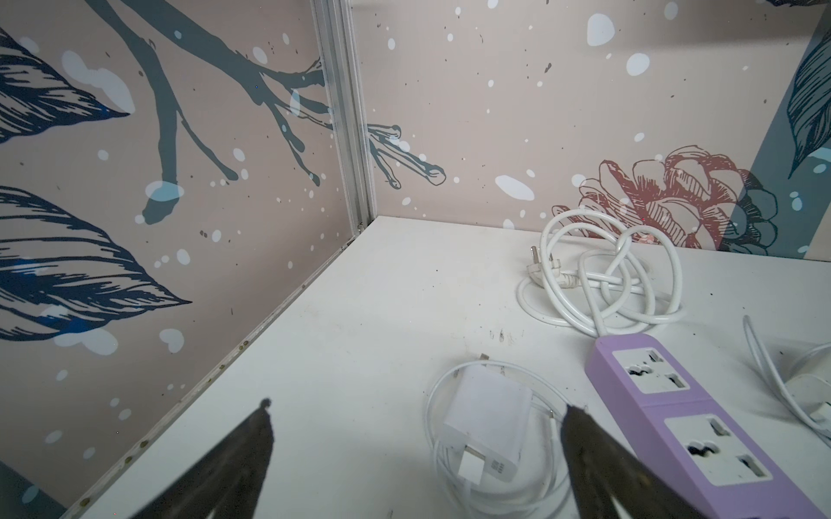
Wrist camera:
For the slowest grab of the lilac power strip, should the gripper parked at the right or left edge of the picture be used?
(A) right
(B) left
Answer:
B
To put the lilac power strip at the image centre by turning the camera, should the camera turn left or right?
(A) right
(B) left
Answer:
A
